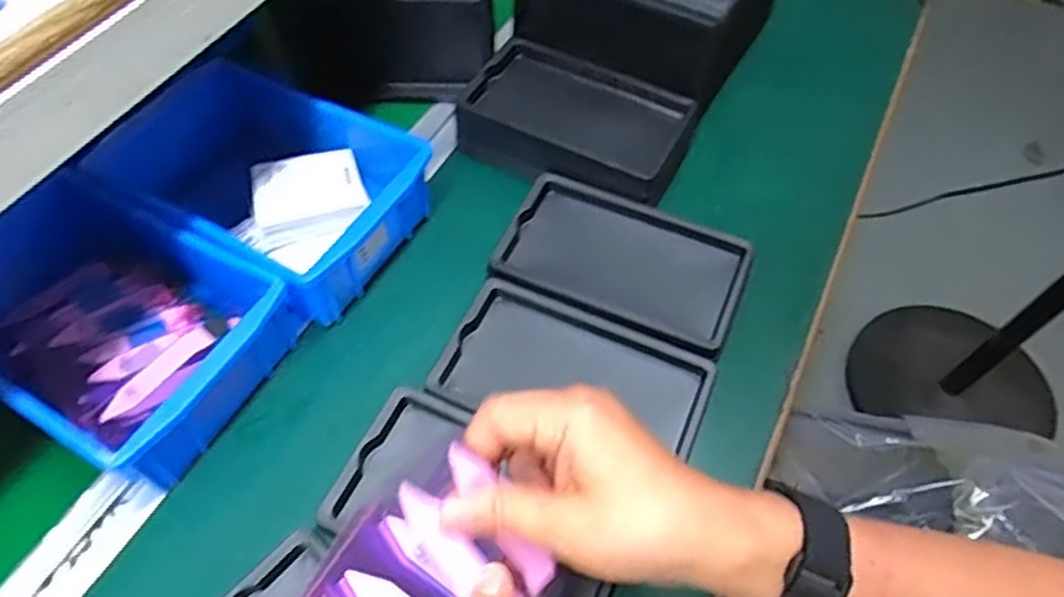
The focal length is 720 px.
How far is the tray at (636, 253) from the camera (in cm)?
49.0
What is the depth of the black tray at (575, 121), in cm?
53.8
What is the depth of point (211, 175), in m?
0.458
